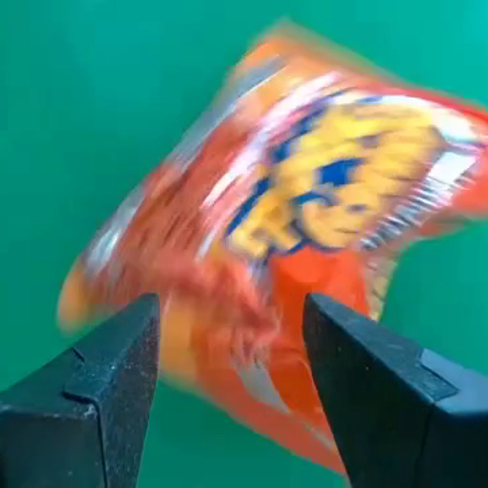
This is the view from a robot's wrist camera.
Operator: Camera-to-packet range? Answer in a sentence.
Robot: The camera is 13.3 centimeters from the packet.
Operator: Looking at this wrist-camera photo, should the end effector go up or down to be pointed right at the packet? Answer in a sentence.
Robot: That's a move up.
Operator: In which direction and by how much should the end effector translate sideways to align with the packet? Tell me briefly.
Robot: About 2.3 centimeters right.
